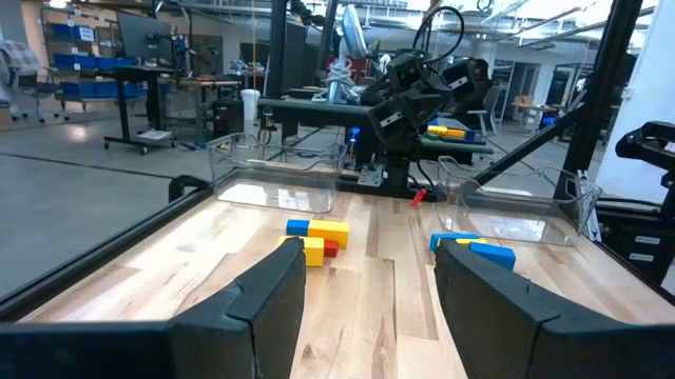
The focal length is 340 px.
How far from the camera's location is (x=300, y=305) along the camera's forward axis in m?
0.094

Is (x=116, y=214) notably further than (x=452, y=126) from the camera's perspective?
Yes

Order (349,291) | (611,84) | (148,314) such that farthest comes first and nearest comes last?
(611,84), (349,291), (148,314)

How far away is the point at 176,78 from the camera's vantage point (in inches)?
175.55

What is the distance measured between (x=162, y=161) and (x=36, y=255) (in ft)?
6.879

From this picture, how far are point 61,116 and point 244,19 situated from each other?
11.169 ft

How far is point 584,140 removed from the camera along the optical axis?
672 millimetres

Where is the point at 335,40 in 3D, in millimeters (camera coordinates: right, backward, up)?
(-16, -1198, 537)

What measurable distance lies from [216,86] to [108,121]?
1952 millimetres

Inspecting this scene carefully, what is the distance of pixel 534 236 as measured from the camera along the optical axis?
24.41 inches

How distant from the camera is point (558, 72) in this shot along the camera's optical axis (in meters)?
4.554

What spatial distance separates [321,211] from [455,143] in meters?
0.664

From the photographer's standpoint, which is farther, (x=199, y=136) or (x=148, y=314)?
(x=199, y=136)

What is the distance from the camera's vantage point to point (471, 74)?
0.567 meters

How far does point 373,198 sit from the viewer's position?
2.440 ft

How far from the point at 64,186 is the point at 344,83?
9.791 ft

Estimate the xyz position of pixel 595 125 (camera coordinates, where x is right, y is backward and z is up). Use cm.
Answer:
(49.8, -66.0, 13.1)

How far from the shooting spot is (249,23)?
4.897 metres

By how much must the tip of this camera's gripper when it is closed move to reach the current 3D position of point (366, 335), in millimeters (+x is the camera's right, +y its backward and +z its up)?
(16, -237, -126)

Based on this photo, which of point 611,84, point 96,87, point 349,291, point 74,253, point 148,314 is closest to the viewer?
point 148,314

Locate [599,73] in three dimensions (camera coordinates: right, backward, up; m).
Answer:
(0.493, -0.643, 0.228)

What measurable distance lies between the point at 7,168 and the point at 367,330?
4.258 m

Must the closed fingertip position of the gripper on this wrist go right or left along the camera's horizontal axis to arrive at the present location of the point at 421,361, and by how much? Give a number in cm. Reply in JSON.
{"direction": "right", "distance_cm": 6.6}

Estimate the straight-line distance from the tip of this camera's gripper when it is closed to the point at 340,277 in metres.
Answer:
0.344

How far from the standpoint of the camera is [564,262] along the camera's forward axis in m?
0.532

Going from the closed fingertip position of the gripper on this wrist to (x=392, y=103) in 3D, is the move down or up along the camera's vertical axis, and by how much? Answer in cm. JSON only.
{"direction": "up", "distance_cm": 16.5}

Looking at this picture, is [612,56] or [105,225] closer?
[612,56]
